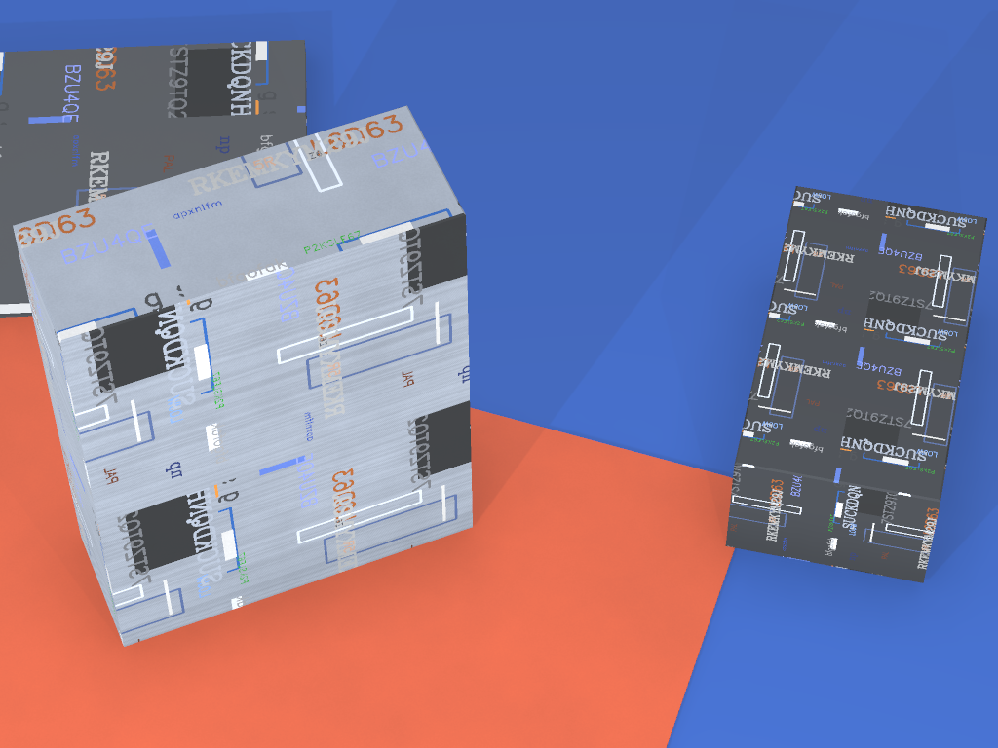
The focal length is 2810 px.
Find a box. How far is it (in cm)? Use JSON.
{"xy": [857, 385], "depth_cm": 124.9}
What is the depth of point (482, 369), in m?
1.339
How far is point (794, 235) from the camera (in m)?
1.301
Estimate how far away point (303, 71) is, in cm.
144.1
